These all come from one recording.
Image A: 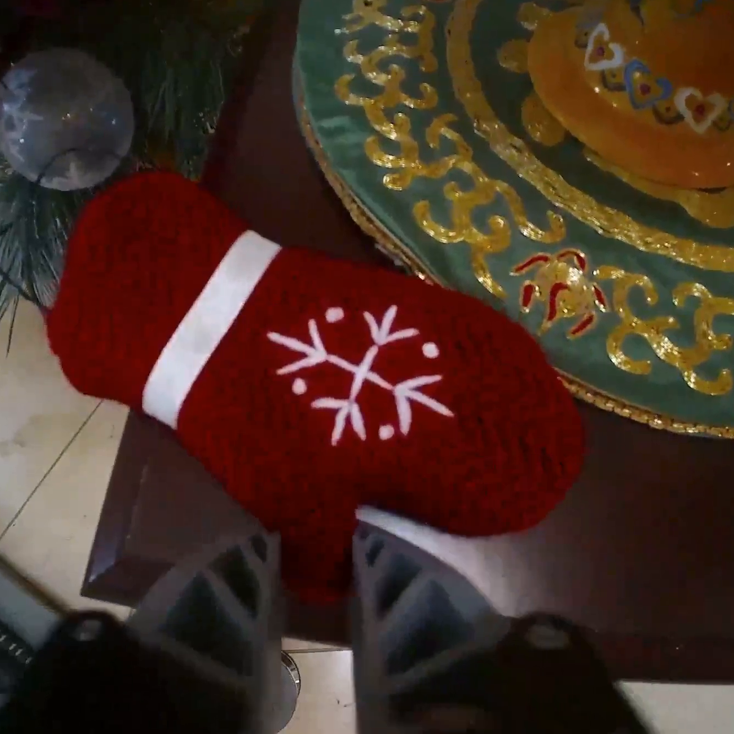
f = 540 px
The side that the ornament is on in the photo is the left.
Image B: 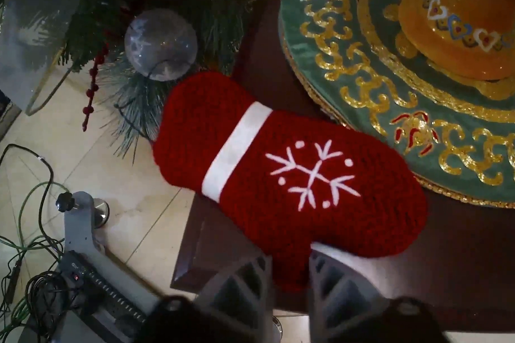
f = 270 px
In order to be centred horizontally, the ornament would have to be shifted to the right.
